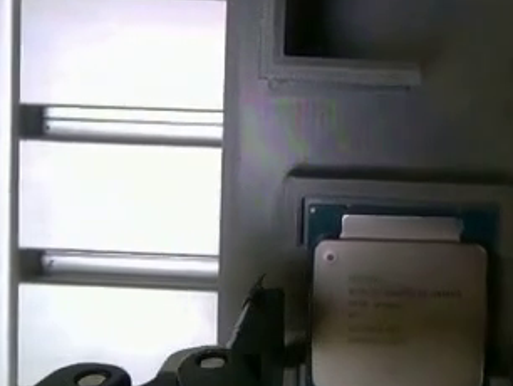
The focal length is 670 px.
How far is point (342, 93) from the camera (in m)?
0.170
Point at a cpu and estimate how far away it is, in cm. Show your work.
Pixel: (401, 321)
Edges: (308, 312), (486, 315)
Apparent size = √((486 - 308)² + (315 - 312)²) = 178 px
Real size ≈ 4.3 cm
Distance from the camera = focal length · real size / apparent size = 670 · 4.3 / 178 = 16.2 cm
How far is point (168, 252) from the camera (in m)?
0.180
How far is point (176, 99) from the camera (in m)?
0.178
